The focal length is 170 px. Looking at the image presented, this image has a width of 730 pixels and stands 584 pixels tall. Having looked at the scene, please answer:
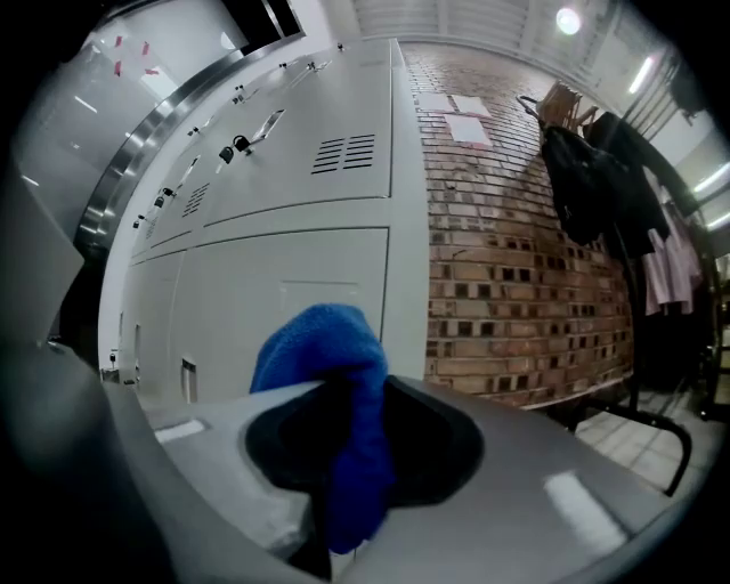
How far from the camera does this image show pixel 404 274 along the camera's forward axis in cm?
12.3

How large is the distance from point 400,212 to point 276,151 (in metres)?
0.212

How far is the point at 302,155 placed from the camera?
0.173m

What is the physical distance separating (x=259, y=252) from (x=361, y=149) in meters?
0.153

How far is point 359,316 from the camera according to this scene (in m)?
0.100

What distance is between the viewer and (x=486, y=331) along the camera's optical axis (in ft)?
1.579

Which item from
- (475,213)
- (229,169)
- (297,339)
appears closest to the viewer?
(297,339)

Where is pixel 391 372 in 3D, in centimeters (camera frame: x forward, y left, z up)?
(11.2, -1.8, -5.6)

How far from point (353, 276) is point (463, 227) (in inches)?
23.86

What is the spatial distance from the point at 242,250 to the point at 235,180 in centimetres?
14.0

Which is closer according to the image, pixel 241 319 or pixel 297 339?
pixel 297 339

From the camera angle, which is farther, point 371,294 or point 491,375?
point 491,375

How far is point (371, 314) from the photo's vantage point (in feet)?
0.400

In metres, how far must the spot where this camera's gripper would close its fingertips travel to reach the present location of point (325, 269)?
0.080

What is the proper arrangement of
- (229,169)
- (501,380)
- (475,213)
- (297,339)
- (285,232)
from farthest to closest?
(475,213) → (501,380) → (229,169) → (285,232) → (297,339)

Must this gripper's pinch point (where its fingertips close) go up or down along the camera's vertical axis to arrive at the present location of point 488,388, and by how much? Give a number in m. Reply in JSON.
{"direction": "down", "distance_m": 0.262}

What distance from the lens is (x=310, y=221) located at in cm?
14.8

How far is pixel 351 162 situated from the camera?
156 mm

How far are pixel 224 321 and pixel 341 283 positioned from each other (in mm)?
133

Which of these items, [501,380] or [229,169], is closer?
[229,169]

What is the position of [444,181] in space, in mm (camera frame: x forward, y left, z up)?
(610, -325, 452)

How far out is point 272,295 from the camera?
140 millimetres

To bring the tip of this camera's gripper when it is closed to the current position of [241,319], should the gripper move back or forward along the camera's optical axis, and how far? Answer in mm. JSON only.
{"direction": "forward", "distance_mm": 36}

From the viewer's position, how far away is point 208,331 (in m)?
0.149

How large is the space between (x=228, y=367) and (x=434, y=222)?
673mm

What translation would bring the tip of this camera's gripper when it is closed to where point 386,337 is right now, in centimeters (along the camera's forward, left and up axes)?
(1.1, -2.1, 2.1)

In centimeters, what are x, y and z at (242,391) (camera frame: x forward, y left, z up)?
(12.9, 11.7, -9.6)
